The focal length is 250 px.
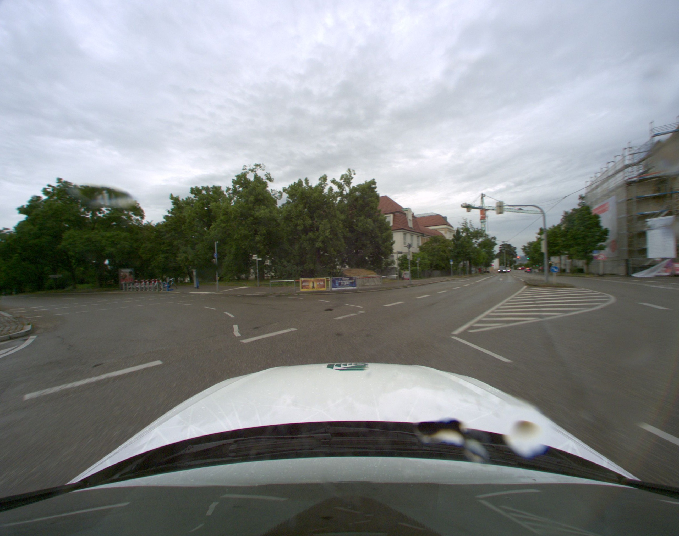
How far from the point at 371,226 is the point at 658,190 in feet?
112

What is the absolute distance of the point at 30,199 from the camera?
2845cm

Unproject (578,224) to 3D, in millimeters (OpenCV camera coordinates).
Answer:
(31241, -5554, 33962)

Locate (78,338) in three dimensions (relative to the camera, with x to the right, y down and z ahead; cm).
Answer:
(-678, 180, 648)

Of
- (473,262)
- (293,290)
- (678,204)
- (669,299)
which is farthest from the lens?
(473,262)

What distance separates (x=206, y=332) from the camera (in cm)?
659

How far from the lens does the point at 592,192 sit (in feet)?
137

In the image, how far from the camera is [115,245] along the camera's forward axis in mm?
30078

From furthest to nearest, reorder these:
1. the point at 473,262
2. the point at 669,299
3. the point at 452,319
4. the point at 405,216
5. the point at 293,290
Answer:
the point at 473,262 → the point at 405,216 → the point at 293,290 → the point at 669,299 → the point at 452,319

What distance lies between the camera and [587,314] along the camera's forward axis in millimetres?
7278

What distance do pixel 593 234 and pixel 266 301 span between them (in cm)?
4120

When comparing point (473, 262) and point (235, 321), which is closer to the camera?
point (235, 321)

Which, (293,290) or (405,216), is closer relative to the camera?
(293,290)

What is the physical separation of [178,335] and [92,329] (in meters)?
3.32

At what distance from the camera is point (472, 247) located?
48.5m

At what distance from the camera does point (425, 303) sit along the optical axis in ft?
33.5

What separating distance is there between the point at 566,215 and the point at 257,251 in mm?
57508

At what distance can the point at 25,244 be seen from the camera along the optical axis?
28101 millimetres

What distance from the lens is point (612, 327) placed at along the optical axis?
5.76 meters

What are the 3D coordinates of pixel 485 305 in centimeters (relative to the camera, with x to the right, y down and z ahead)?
(516, 140, 925)

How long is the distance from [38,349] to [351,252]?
2656 centimetres

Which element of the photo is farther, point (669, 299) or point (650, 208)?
point (650, 208)

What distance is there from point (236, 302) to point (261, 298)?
6.97 ft
